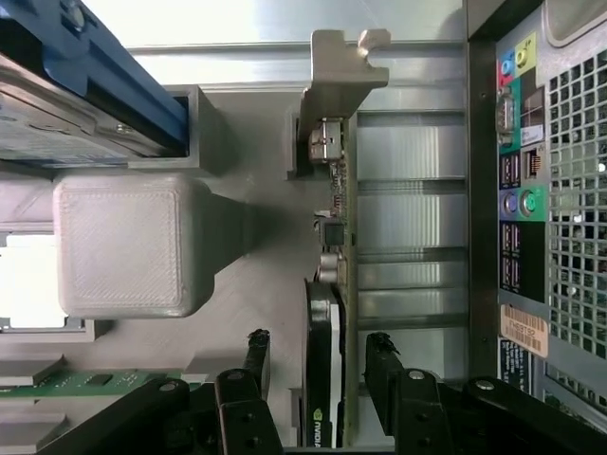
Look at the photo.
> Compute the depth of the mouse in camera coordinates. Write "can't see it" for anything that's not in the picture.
can't see it
> For this image, determine the depth of point (305, 192).
Approximately 21.1 cm.
> Where along the depth axis is the silver bracket, counting from the camera? Write "can't see it" for anything that's not in the picture.
I'd say 9.3 cm.
> Which one is more in the foreground, point (580, 150) or point (519, 383)?
Should be point (580, 150).
